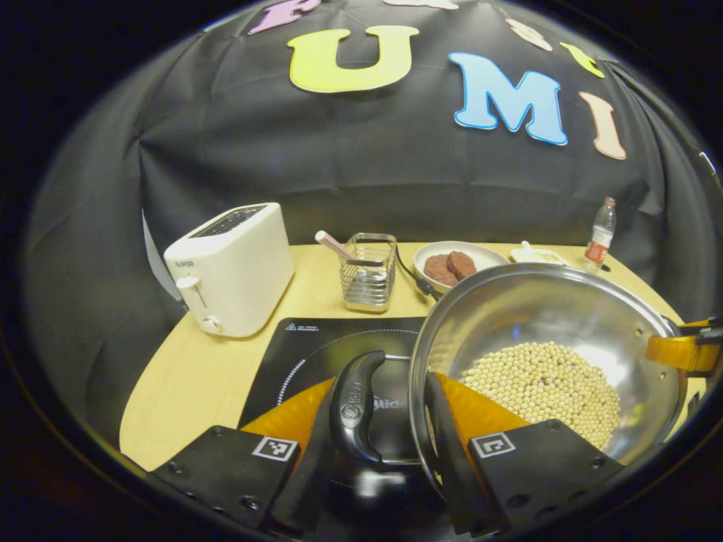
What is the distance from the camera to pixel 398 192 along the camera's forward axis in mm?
568

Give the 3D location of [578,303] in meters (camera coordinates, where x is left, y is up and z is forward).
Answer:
(-0.236, -0.040, 0.182)

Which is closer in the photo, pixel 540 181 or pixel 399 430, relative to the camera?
pixel 399 430

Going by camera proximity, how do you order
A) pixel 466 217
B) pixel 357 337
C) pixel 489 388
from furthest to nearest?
pixel 466 217
pixel 357 337
pixel 489 388

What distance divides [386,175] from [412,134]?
13.6 cm

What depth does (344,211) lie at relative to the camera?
602 millimetres

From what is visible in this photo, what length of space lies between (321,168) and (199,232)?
13.62 inches

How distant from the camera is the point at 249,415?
0.176 meters

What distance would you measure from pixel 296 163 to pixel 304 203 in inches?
4.77

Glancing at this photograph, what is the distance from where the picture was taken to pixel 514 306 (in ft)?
0.665

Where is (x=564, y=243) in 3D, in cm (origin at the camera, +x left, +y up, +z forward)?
(-69.4, 11.3, 60.8)

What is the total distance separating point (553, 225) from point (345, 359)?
2.495ft

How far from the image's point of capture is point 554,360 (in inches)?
6.58

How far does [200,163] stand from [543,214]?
1019 mm

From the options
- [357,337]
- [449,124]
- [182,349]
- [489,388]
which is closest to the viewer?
[489,388]

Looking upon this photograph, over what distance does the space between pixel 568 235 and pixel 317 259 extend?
81.3 centimetres

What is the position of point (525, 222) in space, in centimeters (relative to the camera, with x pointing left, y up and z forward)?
(-48.1, 16.7, 58.1)

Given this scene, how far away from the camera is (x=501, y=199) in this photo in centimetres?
55.4

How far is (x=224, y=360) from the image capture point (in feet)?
0.982

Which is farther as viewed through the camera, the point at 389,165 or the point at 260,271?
the point at 389,165

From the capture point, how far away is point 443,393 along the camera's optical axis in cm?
10.0

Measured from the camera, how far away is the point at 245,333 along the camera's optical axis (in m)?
0.333

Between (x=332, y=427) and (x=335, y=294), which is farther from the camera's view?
(x=335, y=294)
